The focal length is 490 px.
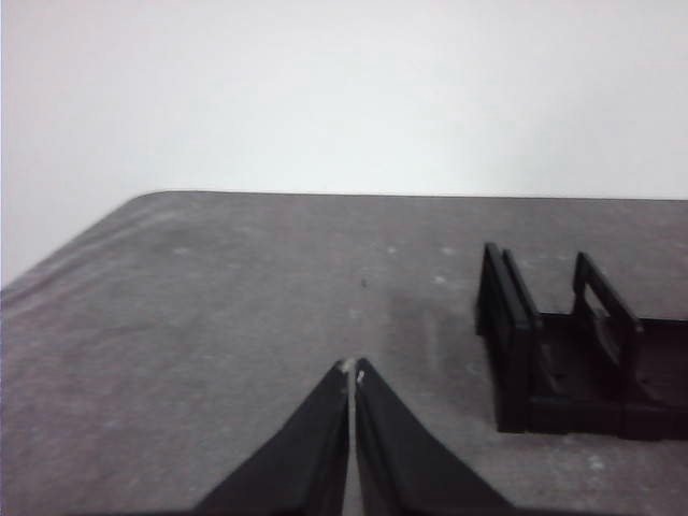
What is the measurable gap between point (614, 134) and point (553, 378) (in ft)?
1.680

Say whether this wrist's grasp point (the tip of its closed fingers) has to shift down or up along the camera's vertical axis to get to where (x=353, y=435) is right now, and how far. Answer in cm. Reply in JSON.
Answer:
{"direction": "down", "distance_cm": 6.7}

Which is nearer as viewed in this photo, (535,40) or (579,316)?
(579,316)

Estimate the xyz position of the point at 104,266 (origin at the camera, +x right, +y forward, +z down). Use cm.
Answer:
(-26.1, 51.8, 0.8)

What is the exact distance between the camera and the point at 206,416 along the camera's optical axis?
1.046 feet

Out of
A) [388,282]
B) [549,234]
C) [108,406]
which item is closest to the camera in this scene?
[108,406]

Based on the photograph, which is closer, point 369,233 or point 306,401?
point 306,401

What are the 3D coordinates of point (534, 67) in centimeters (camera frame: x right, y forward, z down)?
(24.5, 65.8, -25.7)

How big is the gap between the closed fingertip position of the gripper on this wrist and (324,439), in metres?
0.039

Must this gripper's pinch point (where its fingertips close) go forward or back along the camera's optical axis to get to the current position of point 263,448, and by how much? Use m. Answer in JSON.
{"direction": "back", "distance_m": 0.041}

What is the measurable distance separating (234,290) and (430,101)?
398 millimetres

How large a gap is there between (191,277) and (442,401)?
0.942 ft

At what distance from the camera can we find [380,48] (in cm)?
65.8

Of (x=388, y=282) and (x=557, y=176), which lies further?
(x=557, y=176)

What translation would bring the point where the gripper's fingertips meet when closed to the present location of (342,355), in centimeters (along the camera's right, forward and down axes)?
(-0.9, 25.4, 4.5)

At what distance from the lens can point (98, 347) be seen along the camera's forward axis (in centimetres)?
38.5

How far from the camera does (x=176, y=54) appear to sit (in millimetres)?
674

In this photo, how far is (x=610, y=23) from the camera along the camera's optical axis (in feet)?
2.069

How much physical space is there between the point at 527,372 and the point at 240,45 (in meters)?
0.577

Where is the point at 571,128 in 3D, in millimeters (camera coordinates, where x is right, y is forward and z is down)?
(308, 690, -183)

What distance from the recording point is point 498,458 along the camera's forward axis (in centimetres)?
28.8

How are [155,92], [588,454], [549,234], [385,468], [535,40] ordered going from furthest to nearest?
[155,92] → [535,40] → [549,234] → [588,454] → [385,468]

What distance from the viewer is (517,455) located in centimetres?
29.1

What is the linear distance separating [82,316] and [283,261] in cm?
19.5

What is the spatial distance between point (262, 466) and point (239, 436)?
0.244 metres

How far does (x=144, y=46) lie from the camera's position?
671mm

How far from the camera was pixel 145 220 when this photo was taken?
0.640 metres
